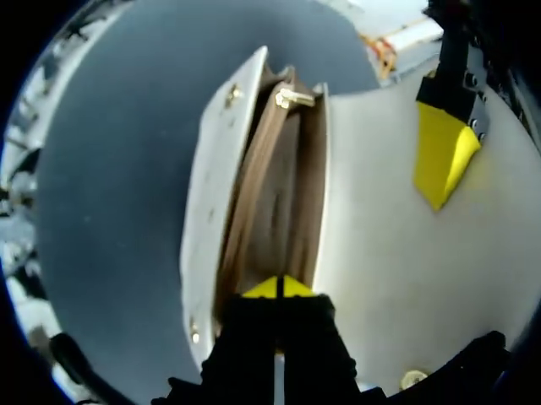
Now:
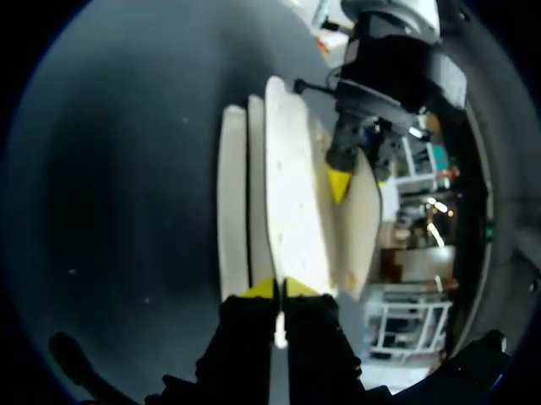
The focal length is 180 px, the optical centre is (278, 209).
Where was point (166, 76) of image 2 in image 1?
[154, 100]
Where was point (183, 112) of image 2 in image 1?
[163, 128]
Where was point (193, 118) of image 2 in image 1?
[169, 131]
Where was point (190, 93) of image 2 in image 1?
[171, 111]
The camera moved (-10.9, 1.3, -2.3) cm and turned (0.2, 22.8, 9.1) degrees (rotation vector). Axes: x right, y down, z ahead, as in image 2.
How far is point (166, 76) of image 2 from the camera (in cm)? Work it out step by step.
Match in image 1: (154, 100)
Lens distortion: too large to triangulate
Estimated depth ≈ 9.4 cm
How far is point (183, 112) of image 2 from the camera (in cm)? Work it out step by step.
Match in image 1: (163, 128)
Lens distortion: too large to triangulate
Estimated depth ≈ 11.0 cm
